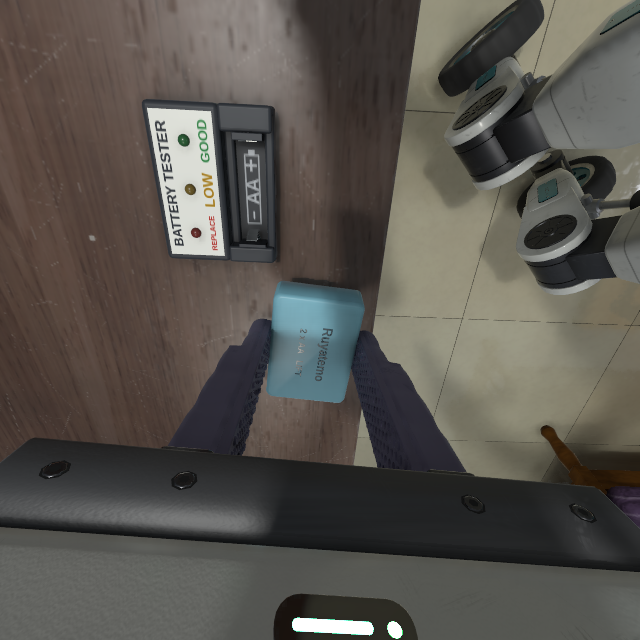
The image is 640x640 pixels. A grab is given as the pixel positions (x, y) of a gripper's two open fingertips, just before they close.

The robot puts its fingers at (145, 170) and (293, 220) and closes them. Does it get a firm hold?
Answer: Yes

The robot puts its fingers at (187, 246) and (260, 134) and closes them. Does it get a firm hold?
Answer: No

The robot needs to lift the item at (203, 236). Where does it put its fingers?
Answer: [[144, 182], [295, 190]]

